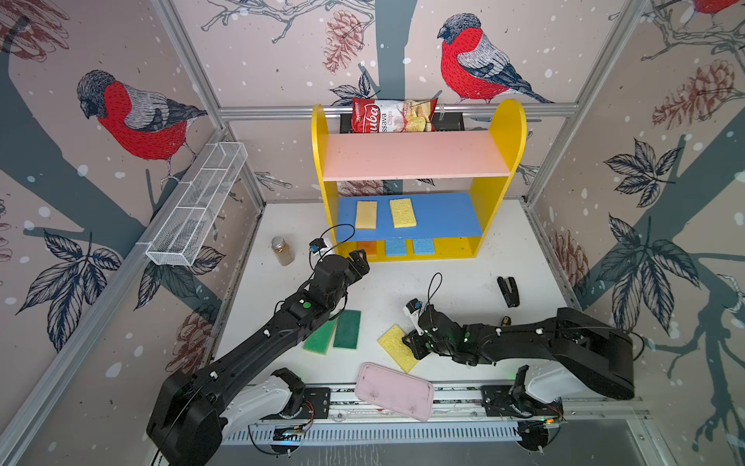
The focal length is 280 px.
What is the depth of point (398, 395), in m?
0.73
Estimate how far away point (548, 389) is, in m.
0.58
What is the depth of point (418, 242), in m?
1.06
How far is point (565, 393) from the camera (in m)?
0.56
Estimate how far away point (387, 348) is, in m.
0.83
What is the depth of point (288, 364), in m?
0.80
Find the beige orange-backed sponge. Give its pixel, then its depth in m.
(366, 218), 0.962 m
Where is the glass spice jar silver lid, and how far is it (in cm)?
(285, 255), 98.0 cm
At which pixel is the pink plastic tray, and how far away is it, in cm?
(383, 388), 74.9 cm
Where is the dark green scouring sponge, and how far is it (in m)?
(348, 324), 0.869 m
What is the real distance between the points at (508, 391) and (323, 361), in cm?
51.5
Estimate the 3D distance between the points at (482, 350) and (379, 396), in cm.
31.5
